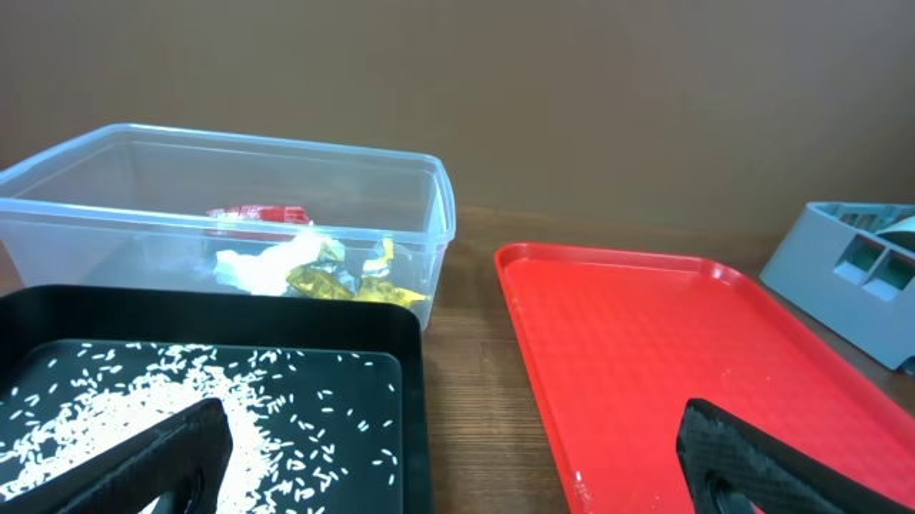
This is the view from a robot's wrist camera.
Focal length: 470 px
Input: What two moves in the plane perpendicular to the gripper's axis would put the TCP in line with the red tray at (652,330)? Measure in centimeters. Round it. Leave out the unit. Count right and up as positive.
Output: [18, -18]
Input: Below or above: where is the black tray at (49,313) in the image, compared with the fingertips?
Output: above
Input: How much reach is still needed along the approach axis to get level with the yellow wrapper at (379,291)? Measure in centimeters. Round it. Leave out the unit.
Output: 23
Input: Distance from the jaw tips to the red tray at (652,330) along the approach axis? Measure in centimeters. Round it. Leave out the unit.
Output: 29
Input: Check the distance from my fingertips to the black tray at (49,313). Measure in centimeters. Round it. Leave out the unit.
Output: 34
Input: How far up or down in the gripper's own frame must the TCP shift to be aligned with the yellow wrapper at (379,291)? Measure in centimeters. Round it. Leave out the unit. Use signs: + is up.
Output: -10
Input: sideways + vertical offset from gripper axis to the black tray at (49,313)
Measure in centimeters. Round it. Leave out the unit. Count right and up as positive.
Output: [-27, -9]
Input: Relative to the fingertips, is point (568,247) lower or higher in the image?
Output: higher
